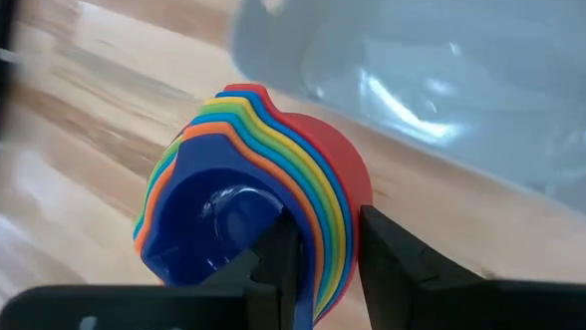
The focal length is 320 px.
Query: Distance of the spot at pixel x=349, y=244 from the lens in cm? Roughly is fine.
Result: Approximately 10 centimeters.
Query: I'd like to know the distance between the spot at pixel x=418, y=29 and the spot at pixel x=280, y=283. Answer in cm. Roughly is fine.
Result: Roughly 19 centimeters in a straight line.
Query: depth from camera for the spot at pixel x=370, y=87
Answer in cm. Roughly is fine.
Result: Approximately 21 centimeters.
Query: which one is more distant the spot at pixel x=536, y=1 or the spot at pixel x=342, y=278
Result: I'd go with the spot at pixel x=536, y=1.
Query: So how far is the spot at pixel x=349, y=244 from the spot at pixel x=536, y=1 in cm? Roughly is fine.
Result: Looks like 17 centimeters.
